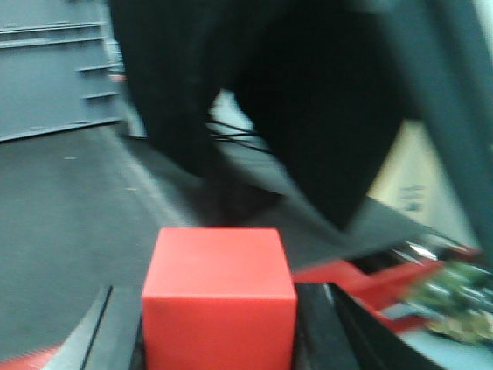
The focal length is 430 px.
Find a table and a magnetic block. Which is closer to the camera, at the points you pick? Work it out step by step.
Table: at (38, 262), depth ≈ 56.3 cm
Magnetic block: at (219, 324), depth ≈ 9.3 cm
Compare the depths: 9.3 < 56.3
Answer: magnetic block
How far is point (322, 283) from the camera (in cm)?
11.0
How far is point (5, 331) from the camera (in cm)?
45.0
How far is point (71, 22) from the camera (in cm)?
118.0
